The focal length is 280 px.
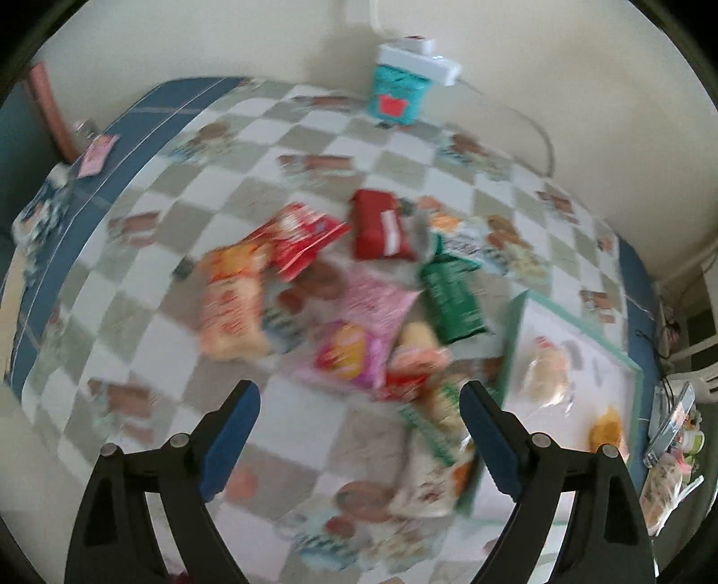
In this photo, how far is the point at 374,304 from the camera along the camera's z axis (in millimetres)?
212

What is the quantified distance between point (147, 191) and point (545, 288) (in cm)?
53.0

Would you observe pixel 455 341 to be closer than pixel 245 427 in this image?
No

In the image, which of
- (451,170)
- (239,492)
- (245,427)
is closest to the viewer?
(245,427)

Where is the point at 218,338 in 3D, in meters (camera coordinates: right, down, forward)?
(-0.106, 0.023, 0.191)

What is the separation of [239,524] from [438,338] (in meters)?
0.24

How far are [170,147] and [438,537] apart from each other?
1.922 ft

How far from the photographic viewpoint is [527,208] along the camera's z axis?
1.108 ft

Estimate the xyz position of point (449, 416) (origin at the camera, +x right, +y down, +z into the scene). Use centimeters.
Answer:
(7.1, 8.4, 19.4)

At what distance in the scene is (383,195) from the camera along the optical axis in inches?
10.39

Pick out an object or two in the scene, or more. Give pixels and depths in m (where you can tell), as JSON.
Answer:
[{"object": "pink packet", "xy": [373, 306], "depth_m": 0.211}, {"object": "white power strip", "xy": [416, 61]}, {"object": "red packet", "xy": [379, 225], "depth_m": 0.248}, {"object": "green packet", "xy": [451, 301], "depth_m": 0.235}]

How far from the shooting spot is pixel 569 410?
9.35 inches

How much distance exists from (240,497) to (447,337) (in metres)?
0.23

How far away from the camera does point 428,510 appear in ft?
0.57

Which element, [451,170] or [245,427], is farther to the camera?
[451,170]

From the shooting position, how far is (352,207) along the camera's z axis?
285 mm

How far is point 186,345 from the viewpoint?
8.30 inches

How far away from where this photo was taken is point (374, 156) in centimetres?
32.1
